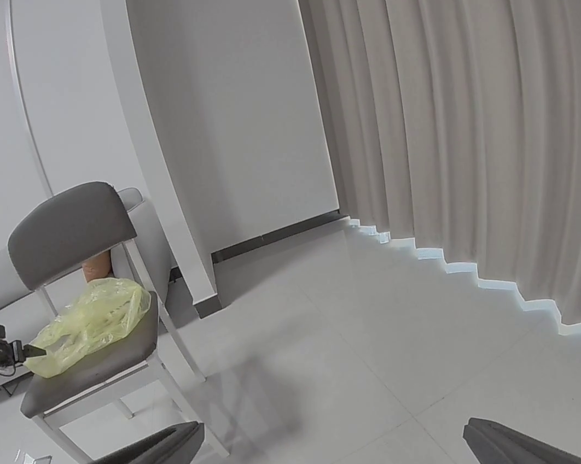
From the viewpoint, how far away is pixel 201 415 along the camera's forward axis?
83.3 centimetres

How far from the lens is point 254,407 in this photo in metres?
0.82

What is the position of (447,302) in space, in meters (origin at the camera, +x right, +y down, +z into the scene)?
(0.651, 0.278, 1.044)

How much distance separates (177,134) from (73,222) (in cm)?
134.0

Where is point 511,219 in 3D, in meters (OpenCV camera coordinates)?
(0.849, -0.080, 0.913)

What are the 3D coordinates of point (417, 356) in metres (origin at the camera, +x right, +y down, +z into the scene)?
(0.424, 0.408, 0.829)

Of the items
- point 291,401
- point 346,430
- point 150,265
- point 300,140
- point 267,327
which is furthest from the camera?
point 300,140

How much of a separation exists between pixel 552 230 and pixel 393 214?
0.94 m

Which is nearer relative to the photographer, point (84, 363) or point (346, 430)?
point (84, 363)

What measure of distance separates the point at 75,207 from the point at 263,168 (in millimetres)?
1508

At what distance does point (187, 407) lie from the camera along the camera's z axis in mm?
598

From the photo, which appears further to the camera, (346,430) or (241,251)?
(241,251)

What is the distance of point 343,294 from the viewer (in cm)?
132.2

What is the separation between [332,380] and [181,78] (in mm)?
2036

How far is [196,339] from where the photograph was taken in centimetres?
129.1

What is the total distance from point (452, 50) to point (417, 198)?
0.73 m

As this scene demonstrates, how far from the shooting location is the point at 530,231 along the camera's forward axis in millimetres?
822

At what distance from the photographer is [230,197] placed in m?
2.11

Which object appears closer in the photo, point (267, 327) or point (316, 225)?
point (267, 327)

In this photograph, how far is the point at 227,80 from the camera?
1928 mm

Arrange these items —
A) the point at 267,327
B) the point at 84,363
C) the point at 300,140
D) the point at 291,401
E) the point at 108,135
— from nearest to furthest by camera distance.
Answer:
1. the point at 84,363
2. the point at 291,401
3. the point at 267,327
4. the point at 108,135
5. the point at 300,140

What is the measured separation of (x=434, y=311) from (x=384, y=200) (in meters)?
0.87

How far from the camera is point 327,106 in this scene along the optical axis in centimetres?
205.9
